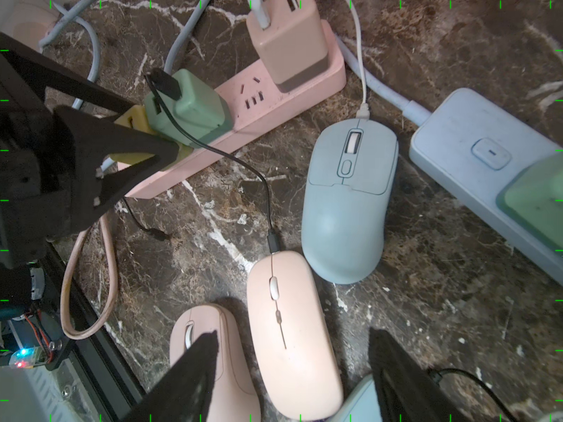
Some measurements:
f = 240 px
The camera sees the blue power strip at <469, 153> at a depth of 13.0 cm.
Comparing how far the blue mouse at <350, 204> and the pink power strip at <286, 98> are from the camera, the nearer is the blue mouse.
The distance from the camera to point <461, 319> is 14.7 cm.
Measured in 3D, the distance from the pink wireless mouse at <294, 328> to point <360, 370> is 5.7 cm.
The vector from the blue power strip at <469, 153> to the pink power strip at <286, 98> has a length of 12.5 cm.
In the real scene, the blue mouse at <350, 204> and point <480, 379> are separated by 12.8 cm, point to point.
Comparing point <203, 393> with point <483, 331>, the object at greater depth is point <483, 331>.
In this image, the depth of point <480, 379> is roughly 14.0 cm.
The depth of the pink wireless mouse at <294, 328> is 16.3 cm.
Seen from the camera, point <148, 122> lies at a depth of 16.9 cm.
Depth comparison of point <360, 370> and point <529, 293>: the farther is point <360, 370>.
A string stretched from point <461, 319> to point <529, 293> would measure 4.0 cm.
